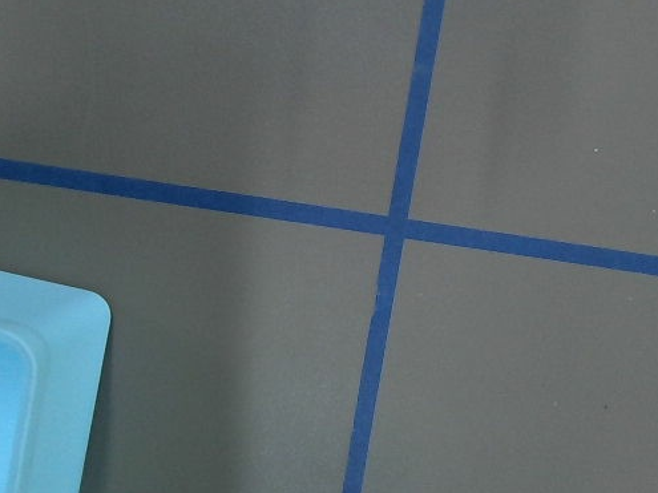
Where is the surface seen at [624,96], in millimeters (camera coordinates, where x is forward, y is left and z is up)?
(305, -148, 75)

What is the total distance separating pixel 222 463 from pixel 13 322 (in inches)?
5.70

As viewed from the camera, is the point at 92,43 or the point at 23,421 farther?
the point at 92,43

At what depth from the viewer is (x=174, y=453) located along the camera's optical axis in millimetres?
330

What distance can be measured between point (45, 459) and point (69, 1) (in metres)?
0.21

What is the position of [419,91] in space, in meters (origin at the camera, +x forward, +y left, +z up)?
(0.305, -0.045, 0.077)

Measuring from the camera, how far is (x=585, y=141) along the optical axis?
308 millimetres

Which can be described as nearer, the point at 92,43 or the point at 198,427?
the point at 92,43

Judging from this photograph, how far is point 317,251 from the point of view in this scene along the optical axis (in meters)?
0.32

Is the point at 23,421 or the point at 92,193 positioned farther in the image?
the point at 92,193

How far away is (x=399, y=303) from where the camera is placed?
12.55 inches

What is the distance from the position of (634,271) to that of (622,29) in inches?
4.80

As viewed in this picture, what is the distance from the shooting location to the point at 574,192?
1.020ft

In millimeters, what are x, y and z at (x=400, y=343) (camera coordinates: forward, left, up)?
(322, -38, -51)

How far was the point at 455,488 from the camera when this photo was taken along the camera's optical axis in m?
0.33

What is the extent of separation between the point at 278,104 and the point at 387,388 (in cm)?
15.8

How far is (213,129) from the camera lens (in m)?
0.31

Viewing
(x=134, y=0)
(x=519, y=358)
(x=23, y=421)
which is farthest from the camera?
(x=519, y=358)

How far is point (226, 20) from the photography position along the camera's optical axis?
0.989 feet

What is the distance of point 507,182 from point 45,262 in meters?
0.24

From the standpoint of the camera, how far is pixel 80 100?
0.31 meters

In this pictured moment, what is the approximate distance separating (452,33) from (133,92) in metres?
0.16

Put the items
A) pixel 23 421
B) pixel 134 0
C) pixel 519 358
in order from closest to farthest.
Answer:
1. pixel 23 421
2. pixel 134 0
3. pixel 519 358
